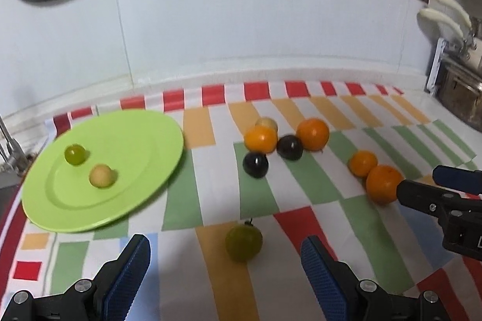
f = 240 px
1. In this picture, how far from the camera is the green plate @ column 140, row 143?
~284mm
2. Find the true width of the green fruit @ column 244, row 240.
~29mm
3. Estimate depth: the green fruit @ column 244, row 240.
~168mm
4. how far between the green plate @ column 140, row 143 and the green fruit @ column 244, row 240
~188mm
